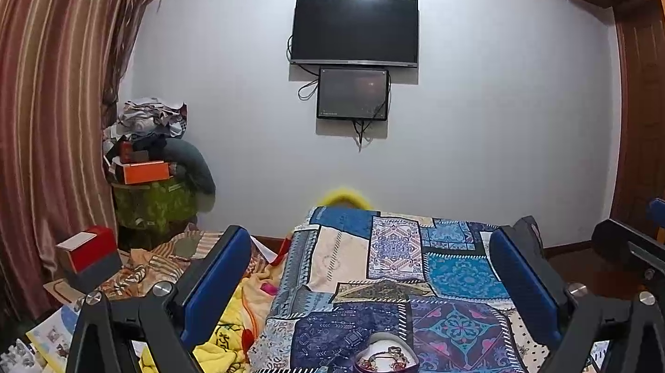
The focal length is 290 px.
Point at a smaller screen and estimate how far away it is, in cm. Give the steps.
Location: (353, 93)
Endpoints: (317, 93), (387, 94)
Span in pixels = √((387 - 317)² + (94 - 93)²) = 70 px
True span ≈ 39.1 cm
Distance from the camera = focal length · true span / span in pixels = 290 · 39.1 / 70 = 162.0 cm
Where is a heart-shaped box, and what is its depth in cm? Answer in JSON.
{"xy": [386, 358], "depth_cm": 36.3}
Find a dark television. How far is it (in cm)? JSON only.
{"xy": [355, 31], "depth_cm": 154.4}
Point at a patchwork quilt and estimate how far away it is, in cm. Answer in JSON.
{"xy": [397, 266], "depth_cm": 80.6}
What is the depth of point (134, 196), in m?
1.20
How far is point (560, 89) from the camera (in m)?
1.66
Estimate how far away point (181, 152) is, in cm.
140.3
